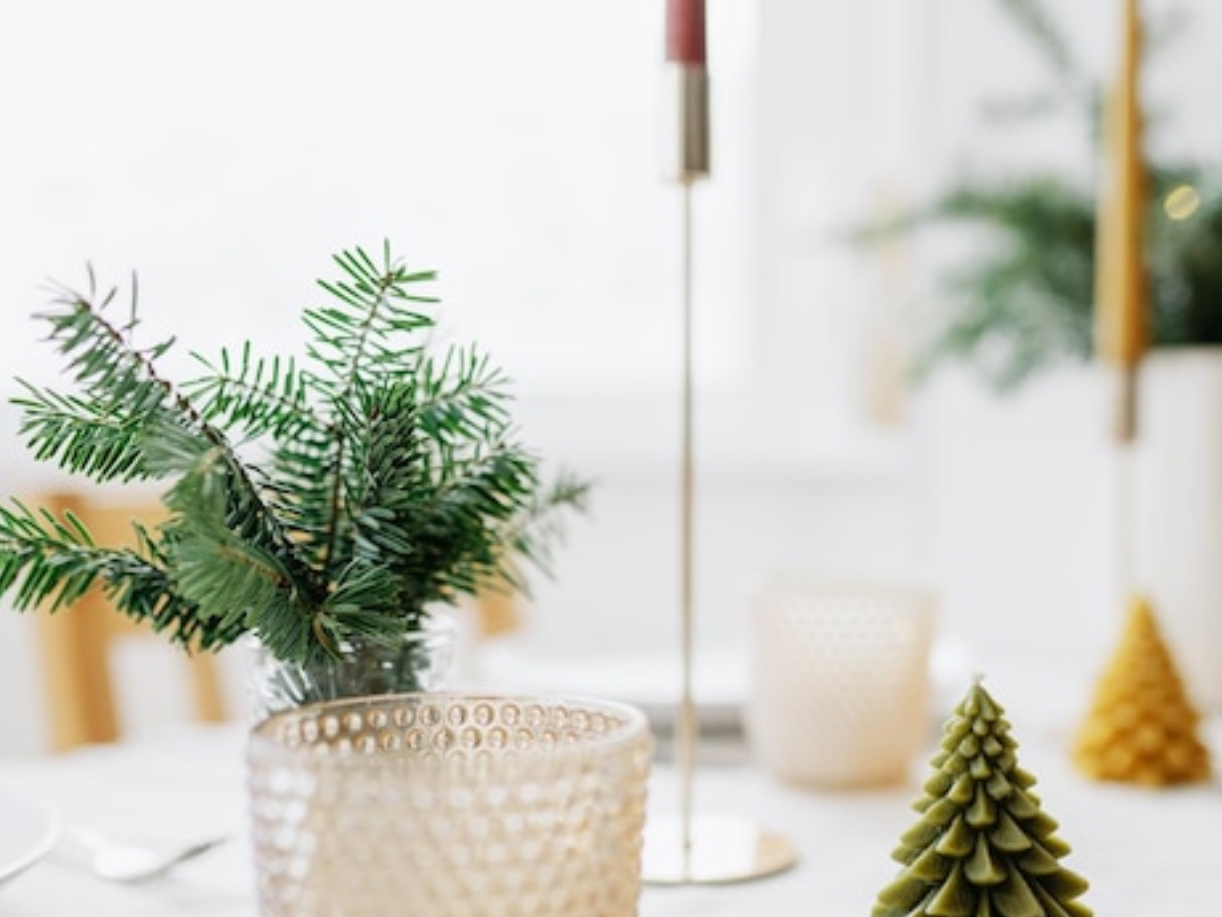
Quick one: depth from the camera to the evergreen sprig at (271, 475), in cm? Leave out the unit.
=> 76.6
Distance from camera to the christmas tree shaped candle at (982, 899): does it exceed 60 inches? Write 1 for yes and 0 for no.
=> 0
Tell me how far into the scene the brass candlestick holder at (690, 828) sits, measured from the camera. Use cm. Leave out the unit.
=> 93.7
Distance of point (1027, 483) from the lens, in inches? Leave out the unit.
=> 62.0
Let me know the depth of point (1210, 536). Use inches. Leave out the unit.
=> 48.2
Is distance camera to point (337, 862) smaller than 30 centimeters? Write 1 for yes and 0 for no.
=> 0
